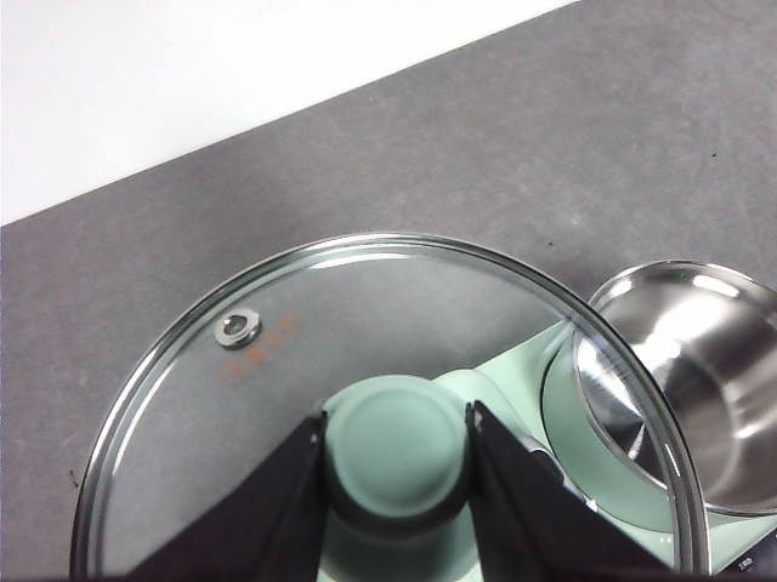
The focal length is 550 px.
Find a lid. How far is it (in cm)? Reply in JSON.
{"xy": [308, 346], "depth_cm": 16.6}
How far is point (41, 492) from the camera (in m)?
0.419
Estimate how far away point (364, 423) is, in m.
0.109
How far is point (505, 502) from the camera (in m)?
0.086
